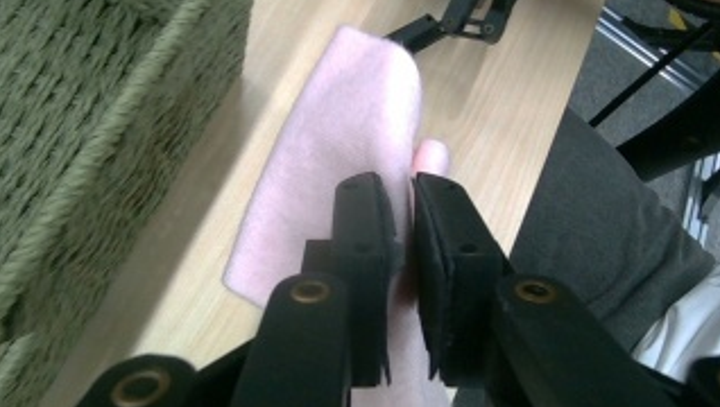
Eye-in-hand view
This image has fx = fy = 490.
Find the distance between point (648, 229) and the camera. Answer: Close to 43.5 centimeters.
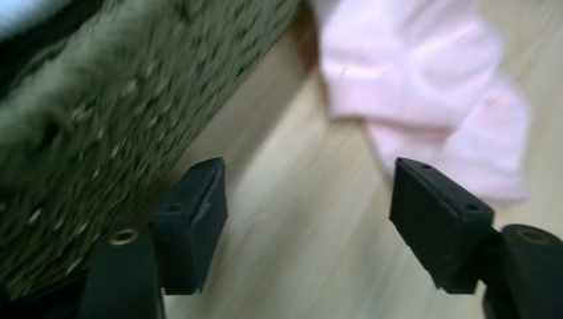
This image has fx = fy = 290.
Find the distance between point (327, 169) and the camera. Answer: Close to 13.7 centimeters.
